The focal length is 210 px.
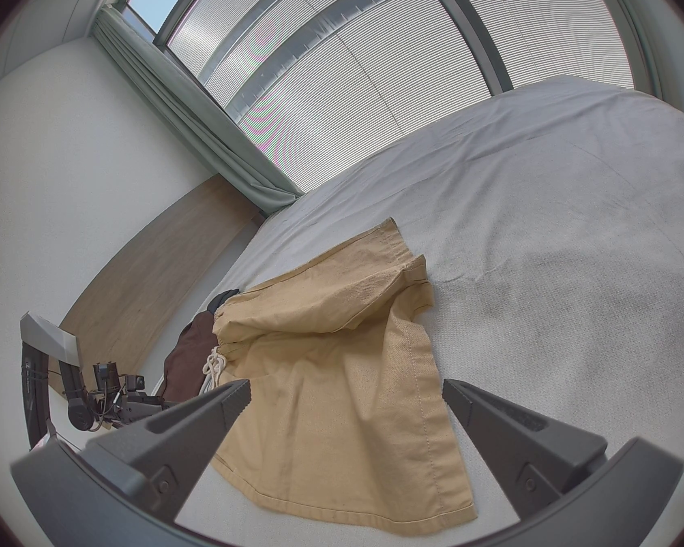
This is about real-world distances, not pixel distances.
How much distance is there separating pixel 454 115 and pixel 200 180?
1.465m

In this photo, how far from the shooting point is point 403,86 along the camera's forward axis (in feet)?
2.712

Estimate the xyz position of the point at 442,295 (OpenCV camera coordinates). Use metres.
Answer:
(0.106, 0.024, 0.208)

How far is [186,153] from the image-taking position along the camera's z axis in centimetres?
109.5

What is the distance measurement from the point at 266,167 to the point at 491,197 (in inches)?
49.35

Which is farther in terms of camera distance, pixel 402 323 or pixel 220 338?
pixel 220 338

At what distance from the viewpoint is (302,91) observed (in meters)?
0.911

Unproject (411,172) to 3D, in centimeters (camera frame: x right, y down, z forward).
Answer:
(18.0, -26.1, 49.9)

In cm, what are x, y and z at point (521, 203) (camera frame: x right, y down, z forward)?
(23.4, -9.3, 21.5)

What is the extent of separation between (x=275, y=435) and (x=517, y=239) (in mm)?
354

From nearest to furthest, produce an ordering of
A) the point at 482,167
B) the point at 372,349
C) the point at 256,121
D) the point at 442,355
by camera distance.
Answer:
the point at 442,355, the point at 372,349, the point at 482,167, the point at 256,121

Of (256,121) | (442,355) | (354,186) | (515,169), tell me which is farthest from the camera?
(256,121)

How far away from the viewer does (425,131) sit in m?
0.763

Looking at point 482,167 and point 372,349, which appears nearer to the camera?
point 372,349

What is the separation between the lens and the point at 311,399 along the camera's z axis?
21.6cm

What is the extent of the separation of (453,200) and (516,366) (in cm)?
27.1

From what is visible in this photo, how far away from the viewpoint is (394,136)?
3.333 ft

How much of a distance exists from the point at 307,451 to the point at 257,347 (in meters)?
0.201

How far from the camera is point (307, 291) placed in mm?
388

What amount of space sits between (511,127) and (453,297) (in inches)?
20.20

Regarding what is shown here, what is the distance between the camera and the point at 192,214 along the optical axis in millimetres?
1024

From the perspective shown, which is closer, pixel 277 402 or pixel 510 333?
pixel 510 333

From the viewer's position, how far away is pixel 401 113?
0.926 m
